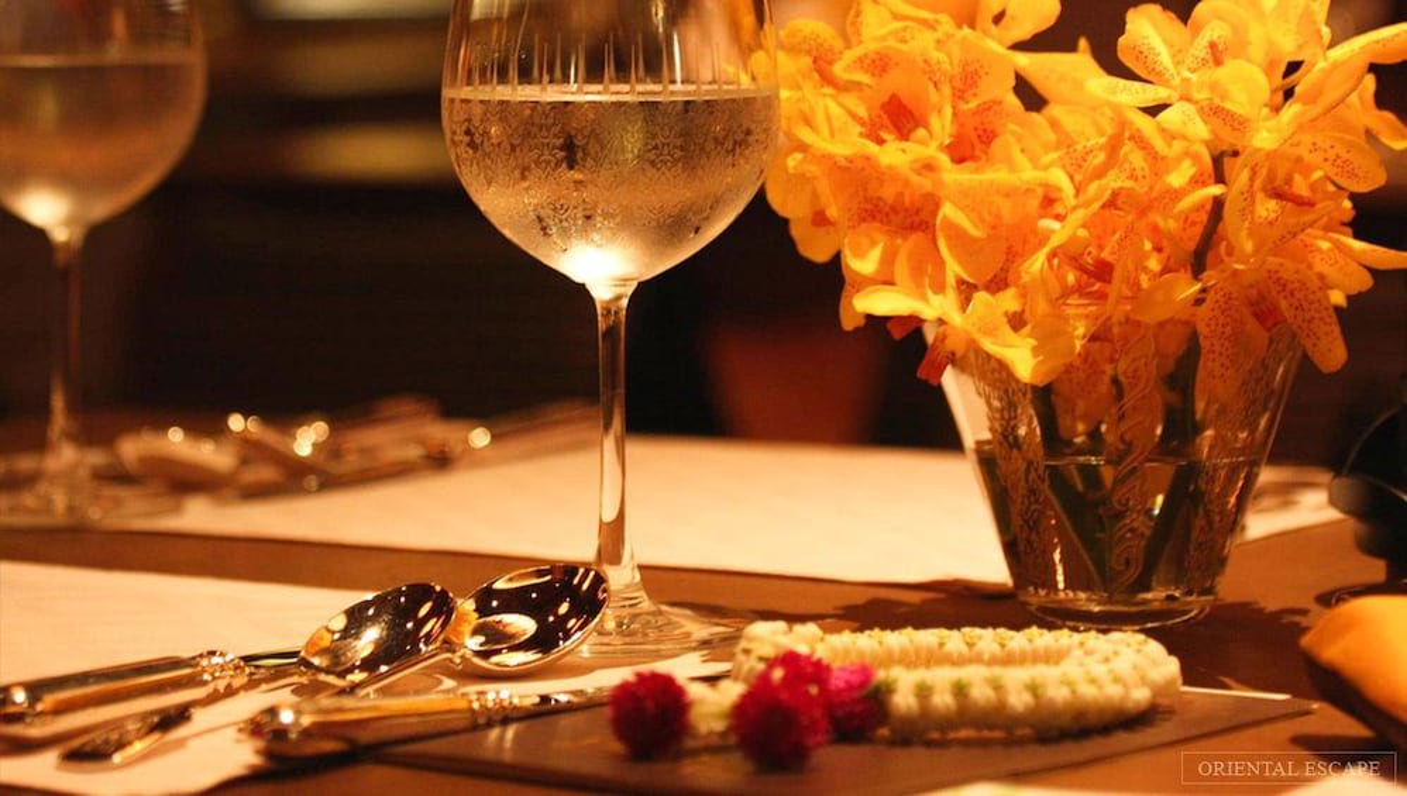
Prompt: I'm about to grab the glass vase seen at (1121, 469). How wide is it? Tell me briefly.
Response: 97 millimetres or so.

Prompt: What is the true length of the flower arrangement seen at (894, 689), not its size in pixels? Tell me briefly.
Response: Estimated 131 millimetres.

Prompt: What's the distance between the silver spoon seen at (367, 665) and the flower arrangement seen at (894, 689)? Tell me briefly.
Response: Straight line: 141 millimetres.

